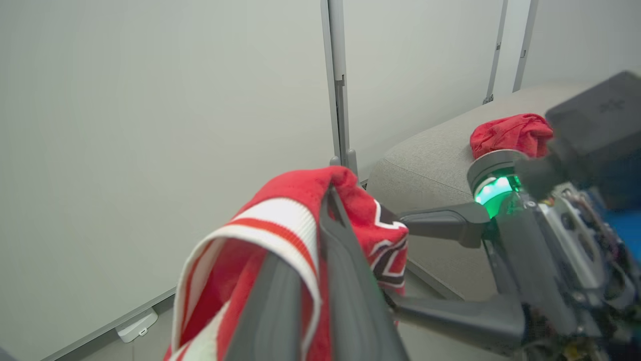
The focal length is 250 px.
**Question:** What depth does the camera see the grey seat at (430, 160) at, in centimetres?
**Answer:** Close to 53 cm.

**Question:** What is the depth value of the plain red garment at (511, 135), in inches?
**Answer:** The plain red garment at (511, 135) sits about 15 in away.

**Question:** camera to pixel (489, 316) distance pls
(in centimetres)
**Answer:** That's 10 cm.

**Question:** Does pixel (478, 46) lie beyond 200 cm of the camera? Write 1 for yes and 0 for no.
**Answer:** 0

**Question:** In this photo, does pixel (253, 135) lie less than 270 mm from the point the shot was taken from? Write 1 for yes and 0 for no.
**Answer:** 0

